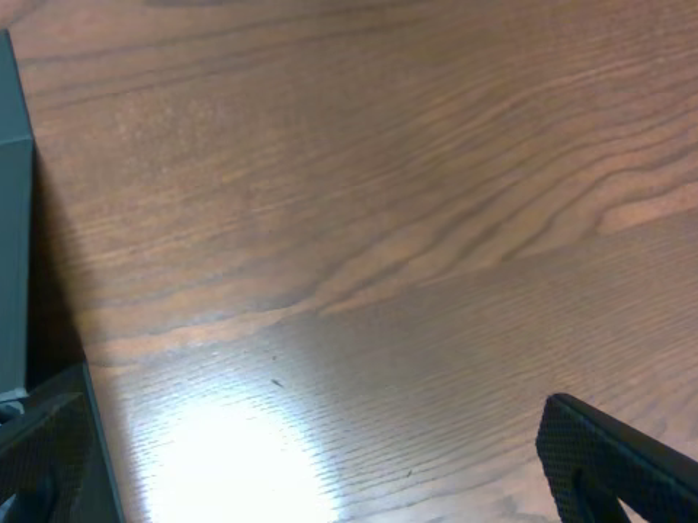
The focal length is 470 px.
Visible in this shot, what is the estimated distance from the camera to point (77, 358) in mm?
333

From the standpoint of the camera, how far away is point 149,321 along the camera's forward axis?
33.8cm

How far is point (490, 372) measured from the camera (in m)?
0.374

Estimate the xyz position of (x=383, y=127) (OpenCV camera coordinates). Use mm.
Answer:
(24, -100, 352)

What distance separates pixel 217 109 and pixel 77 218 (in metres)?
0.129

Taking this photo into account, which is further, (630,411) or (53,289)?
(630,411)

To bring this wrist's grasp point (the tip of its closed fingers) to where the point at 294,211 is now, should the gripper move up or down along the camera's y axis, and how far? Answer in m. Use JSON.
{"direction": "up", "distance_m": 0.071}

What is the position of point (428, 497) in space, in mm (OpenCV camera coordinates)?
(61, 184, 373)

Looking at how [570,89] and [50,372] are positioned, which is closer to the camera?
[50,372]

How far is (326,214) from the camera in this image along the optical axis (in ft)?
1.148

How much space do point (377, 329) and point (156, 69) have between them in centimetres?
25.0

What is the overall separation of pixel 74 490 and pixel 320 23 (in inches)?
13.23

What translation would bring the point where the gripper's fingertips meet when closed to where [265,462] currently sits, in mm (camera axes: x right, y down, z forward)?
(-56, 119, 261)

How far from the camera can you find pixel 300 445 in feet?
1.174

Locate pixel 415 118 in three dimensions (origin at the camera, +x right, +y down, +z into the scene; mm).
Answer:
(48, -106, 354)

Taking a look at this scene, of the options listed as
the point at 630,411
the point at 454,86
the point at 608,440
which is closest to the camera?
the point at 608,440

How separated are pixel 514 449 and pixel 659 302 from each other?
0.532 ft

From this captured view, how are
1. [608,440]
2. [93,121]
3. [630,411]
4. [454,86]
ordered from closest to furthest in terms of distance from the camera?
[608,440], [93,121], [454,86], [630,411]

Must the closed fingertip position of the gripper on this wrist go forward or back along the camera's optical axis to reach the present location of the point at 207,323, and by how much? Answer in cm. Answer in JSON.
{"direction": "forward", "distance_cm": 24.9}

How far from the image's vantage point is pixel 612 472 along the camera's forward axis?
0.254 feet

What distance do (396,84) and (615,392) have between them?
295 mm

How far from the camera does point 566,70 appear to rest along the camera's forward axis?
367 mm

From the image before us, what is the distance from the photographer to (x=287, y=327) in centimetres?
35.1

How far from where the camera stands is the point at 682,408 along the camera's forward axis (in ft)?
1.298

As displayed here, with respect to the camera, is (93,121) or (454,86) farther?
(454,86)

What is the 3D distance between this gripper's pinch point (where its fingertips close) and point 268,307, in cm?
25.9

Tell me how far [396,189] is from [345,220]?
0.044 meters
